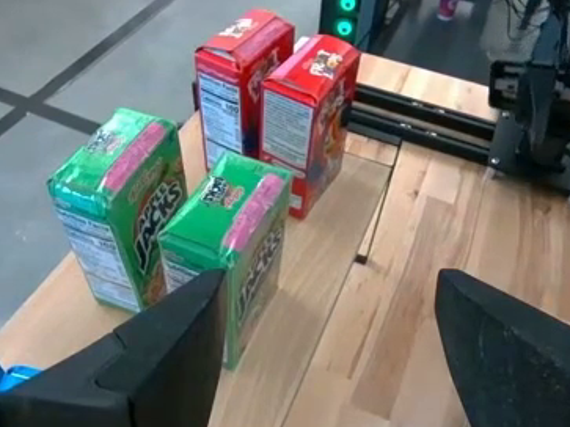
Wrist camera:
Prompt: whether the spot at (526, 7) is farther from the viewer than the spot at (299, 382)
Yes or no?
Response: Yes.

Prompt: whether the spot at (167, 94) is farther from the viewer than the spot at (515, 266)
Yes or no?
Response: Yes.

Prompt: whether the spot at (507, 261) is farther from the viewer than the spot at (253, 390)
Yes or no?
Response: Yes.

